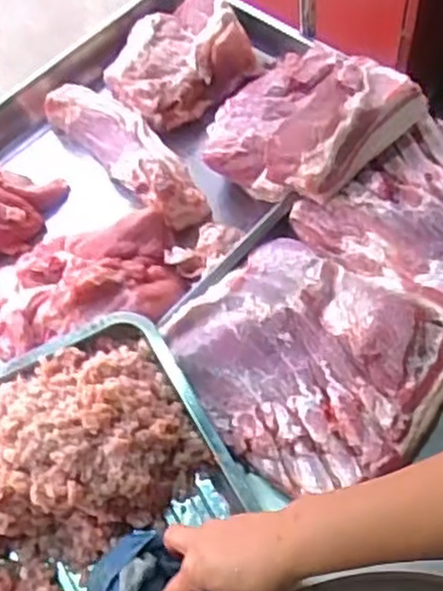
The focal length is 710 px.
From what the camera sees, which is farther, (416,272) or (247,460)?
(416,272)

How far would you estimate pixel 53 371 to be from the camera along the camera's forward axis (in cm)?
69.4

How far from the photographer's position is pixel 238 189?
34.96 inches

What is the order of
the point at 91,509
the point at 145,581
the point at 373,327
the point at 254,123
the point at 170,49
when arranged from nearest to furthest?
the point at 145,581
the point at 91,509
the point at 373,327
the point at 254,123
the point at 170,49

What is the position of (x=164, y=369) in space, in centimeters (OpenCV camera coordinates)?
(-5.4, 7.3, 70.2)

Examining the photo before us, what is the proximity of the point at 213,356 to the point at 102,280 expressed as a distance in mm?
140

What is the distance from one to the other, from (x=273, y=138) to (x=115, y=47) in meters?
0.34

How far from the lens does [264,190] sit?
2.828 feet

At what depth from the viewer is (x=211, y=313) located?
76.2 cm

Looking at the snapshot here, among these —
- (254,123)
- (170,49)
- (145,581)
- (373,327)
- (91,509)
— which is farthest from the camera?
(170,49)

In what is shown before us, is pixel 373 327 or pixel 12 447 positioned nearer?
pixel 12 447

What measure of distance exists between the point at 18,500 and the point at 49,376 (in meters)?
0.12

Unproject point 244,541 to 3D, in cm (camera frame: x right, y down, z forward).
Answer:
(1.6, 17.9, 50.2)

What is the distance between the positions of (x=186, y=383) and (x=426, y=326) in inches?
9.95

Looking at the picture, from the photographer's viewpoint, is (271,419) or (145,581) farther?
(271,419)

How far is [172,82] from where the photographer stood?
96.6cm

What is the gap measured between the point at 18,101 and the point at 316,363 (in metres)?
0.56

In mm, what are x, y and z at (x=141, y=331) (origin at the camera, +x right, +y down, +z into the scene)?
(-77, 37, 719)

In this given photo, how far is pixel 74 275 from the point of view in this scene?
792 mm

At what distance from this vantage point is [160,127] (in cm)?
95.4

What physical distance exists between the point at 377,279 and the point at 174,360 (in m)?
0.23

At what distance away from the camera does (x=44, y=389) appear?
668mm

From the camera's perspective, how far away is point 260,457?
664 millimetres
